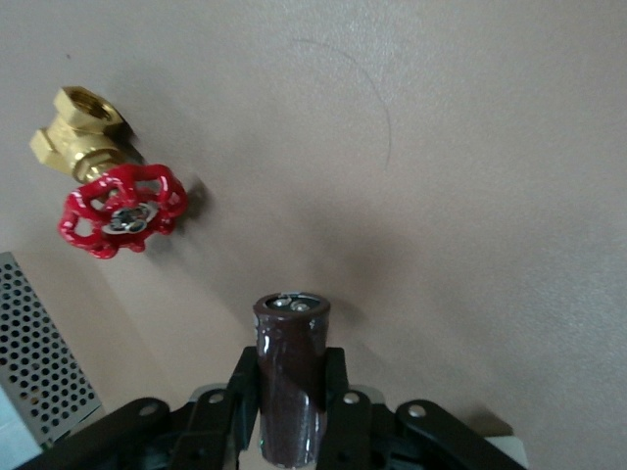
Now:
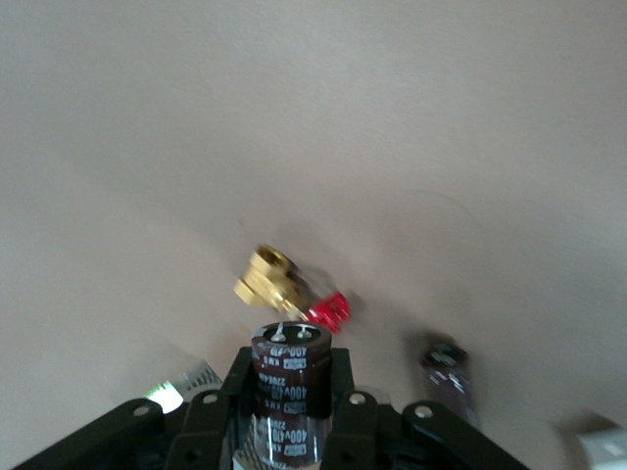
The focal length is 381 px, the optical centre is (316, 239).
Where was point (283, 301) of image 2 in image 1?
[89, 167]
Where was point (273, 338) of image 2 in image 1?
moved
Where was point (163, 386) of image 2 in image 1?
out of view
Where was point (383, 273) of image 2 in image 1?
[244, 161]
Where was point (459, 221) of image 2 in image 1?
[358, 96]
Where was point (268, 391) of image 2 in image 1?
moved
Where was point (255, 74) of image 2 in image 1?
out of view
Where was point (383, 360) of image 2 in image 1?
[229, 289]
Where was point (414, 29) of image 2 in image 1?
out of view
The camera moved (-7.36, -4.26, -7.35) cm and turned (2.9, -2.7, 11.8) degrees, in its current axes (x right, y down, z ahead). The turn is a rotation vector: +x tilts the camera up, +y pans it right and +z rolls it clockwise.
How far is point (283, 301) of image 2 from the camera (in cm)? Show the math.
Match in image 1: (89, 167)
Lens distortion: small
Corrected for the turn = (89, 167) rotated by (-2.9, 2.7, -11.8) degrees = (106, 233)
Disparity in x = 106 - 283 = -177 px
Pixels from centre = 106 - 316 = -210 px
Depth = (focal length * move right - pixels from centre * move ahead) / disparity = (381 * (-7.36) - (-210) * (-7.35)) / (-177) = (-2804.16 - 1543.5) / (-177) = -4347.66 / (-177) = 24.6 cm
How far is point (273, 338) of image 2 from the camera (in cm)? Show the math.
Match in image 1: it moved, so can't triangulate
Depth by eye ≈ 14.0 cm
